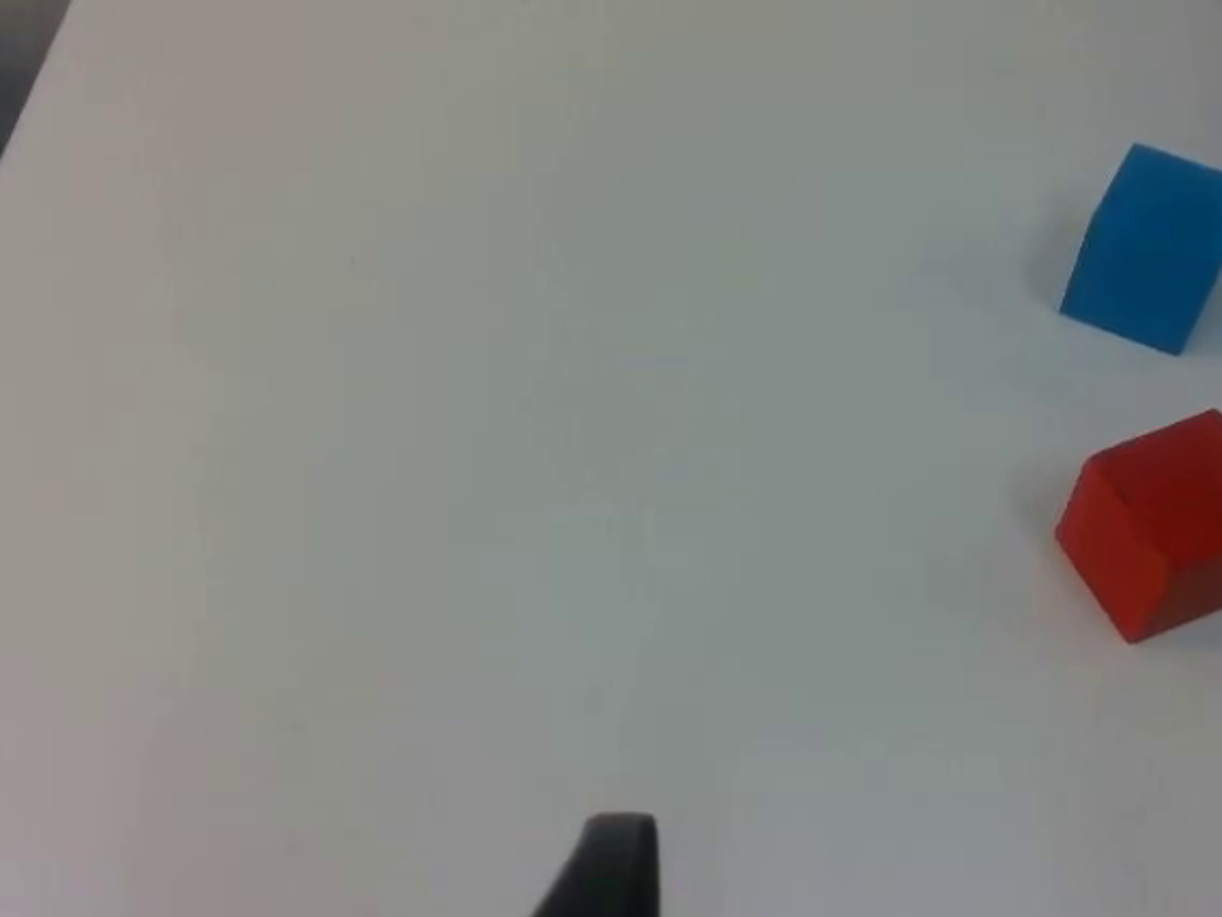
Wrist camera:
Query: Tell me if the blue cube located at [1158, 244] would slide into a 3 cm opening without touching the sides.
[A] Yes
[B] No
Result: [B]
Query: Please report the distance between the lens and the red cube located at [1175, 524].
[A] 88.4 cm
[B] 41.1 cm
[C] 190.1 cm
[D] 408.5 cm
Result: [B]
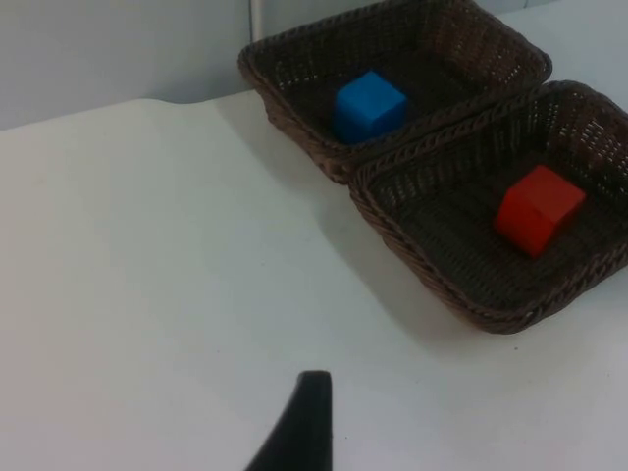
Query: Tell me if the red cube located at [537, 208] would slide into a 9 cm opening without touching the sides.
[A] No
[B] Yes
Result: [B]
Query: Please report the distance between the lens and the red cube located at [537, 208].
[A] 24.5 cm
[B] 50.2 cm
Result: [B]
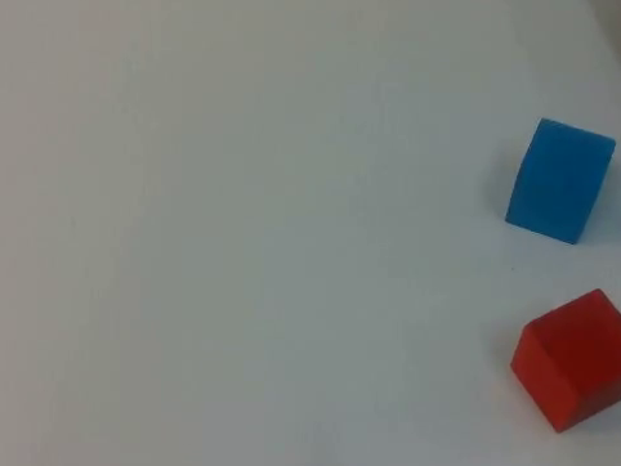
Query: Please report the distance between the lens and the blue cube located at [561, 180].
[A] 47.6 cm
[B] 104.5 cm
[C] 70.5 cm
Result: [A]
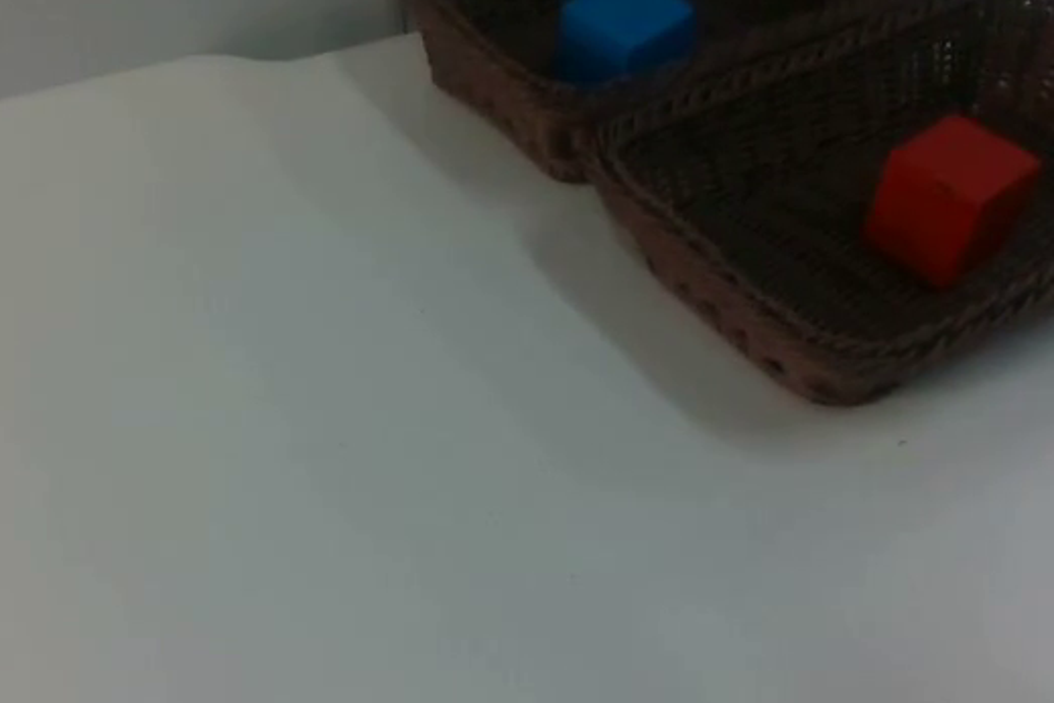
Query: Please report the distance between the lens and the blue cube located at [628, 29].
[A] 63.1 cm
[B] 196.8 cm
[C] 134.6 cm
[D] 92.1 cm
Result: [A]
